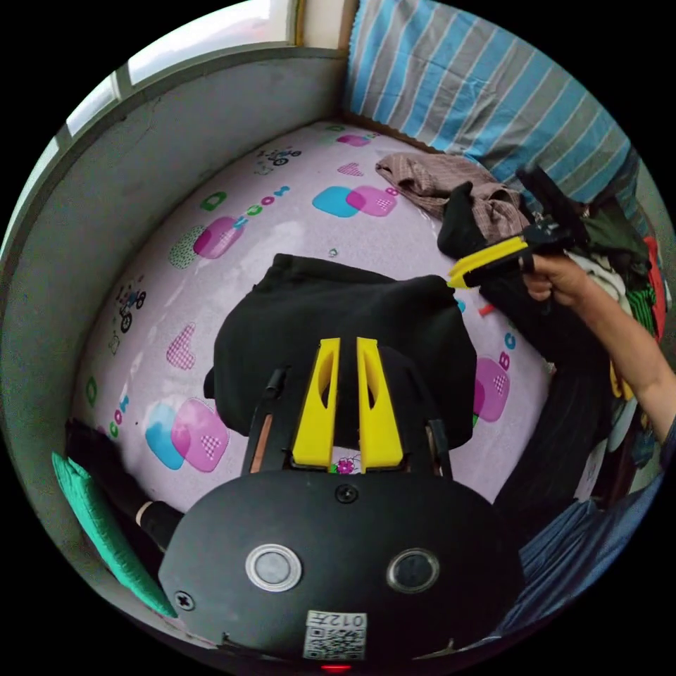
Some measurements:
Question: i need the depth for pixel <389, 210>
A. 12 centimeters
B. 47 centimeters
C. 24 centimeters
D. 95 centimeters
Answer: B

Question: distance pixel <481, 356> and pixel <405, 484>
A. 46 centimeters
B. 66 centimeters
C. 32 centimeters
Answer: A

Question: How much distance separates the camera from pixel <415, 234>?
A. 14 centimeters
B. 46 centimeters
C. 26 centimeters
D. 8 centimeters
Answer: B

Question: How far away does pixel <474, 474> sit from the point where this was shot?
A. 53 centimeters
B. 20 centimeters
C. 85 centimeters
D. 33 centimeters
Answer: D

Question: How far does pixel <415, 234> sit from pixel <357, 226>?
A. 33 centimeters
B. 3 centimeters
C. 16 centimeters
D. 7 centimeters
Answer: C

Question: Which lies at a shorter distance from the camera: pixel <481, 356> or pixel <405, 484>?
A. pixel <405, 484>
B. pixel <481, 356>
Answer: A

Question: Guess how far pixel <357, 226> is from the lens.
A. 45 centimeters
B. 72 centimeters
Answer: A

Question: Guess how far pixel <232, 213> is from the lens.
A. 9 centimeters
B. 26 centimeters
C. 16 centimeters
D. 44 centimeters
Answer: D

